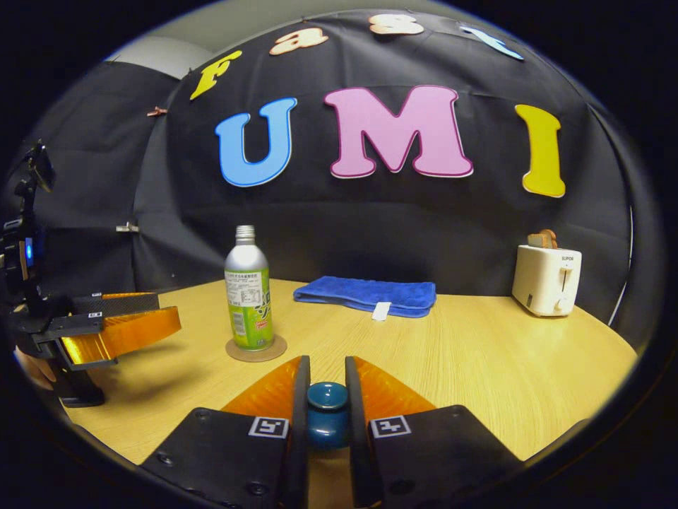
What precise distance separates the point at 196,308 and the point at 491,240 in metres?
0.80

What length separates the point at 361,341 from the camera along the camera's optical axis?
351 millimetres

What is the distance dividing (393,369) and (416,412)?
0.718 feet

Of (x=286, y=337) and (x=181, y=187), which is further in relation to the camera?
(x=181, y=187)

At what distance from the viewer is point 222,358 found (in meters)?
0.27

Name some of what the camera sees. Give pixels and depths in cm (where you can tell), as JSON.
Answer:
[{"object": "folded blue towel", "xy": [367, 294], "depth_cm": 57.8}, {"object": "white toaster", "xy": [546, 279]}, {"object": "teacup lid", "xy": [327, 417], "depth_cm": 7.9}, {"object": "bottle", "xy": [248, 297], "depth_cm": 28.7}, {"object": "wooden table", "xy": [480, 367], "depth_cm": 23.3}]

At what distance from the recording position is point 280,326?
1.343 ft

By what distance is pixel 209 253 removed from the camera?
825 millimetres

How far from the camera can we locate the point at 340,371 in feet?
0.85

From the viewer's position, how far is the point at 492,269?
546 mm

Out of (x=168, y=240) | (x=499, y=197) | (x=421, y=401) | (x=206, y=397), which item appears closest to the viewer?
(x=421, y=401)

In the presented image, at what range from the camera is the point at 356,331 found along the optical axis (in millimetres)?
393

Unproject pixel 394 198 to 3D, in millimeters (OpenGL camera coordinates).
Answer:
(150, 171, -578)

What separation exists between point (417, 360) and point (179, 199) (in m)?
1.03

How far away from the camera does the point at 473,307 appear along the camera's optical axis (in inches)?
19.33

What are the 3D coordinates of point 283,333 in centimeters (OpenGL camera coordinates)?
(-10.0, -16.2, -37.9)

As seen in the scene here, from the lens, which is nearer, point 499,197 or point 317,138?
point 499,197

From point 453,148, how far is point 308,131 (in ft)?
1.34
